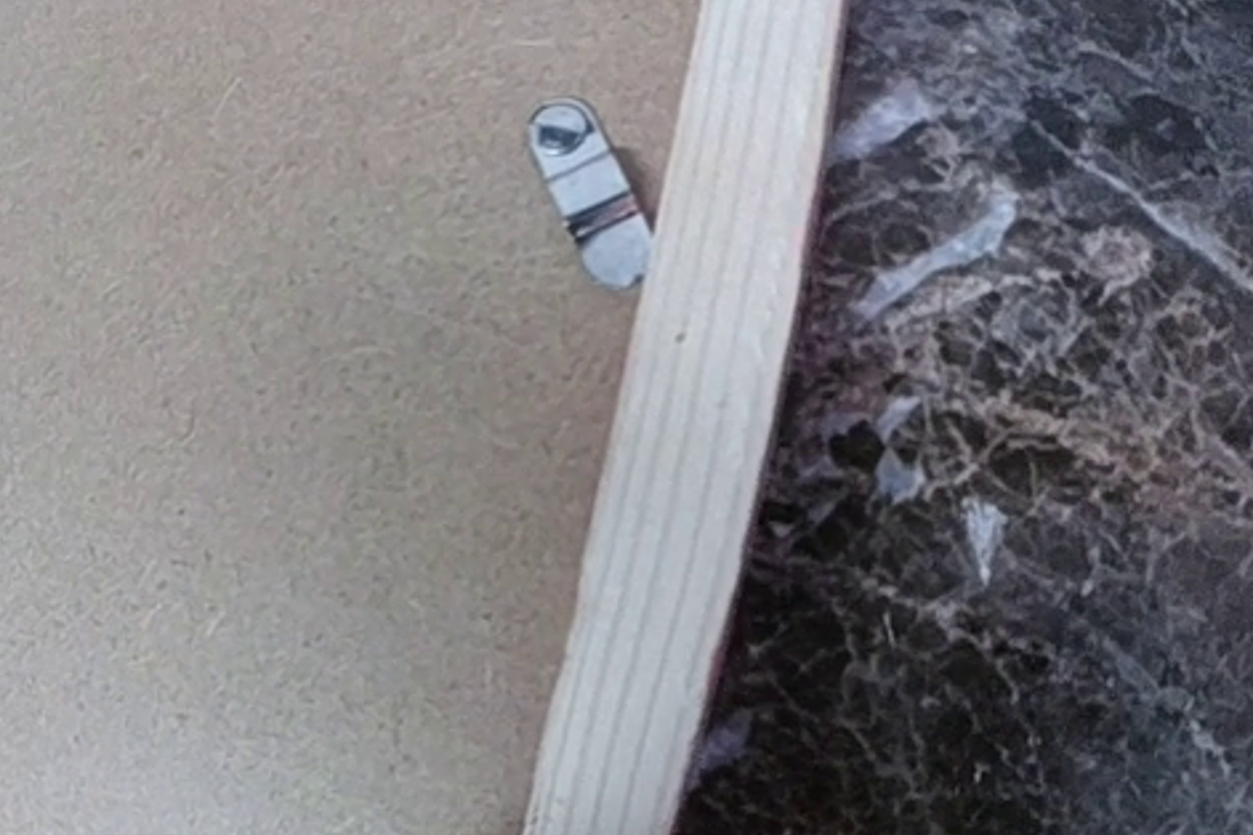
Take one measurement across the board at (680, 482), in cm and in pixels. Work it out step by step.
True size ≈ 1.6 cm
Opposite edges: (605, 466), (756, 498)
Size in the image = √((756 − 605)² + (498 − 466)²) = 154 px
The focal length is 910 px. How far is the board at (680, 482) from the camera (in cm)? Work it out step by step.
Distance from the camera = focal length × true size ÷ size in the image = 910 × 1.6 ÷ 154 = 9.5 cm
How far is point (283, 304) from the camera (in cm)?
10.9
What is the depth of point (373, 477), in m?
0.11
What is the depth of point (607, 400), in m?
0.10
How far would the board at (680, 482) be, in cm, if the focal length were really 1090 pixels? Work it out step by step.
Distance from the camera = focal length × true size ÷ size in the image = 1090 × 1.6 ÷ 154 = 11.3 cm
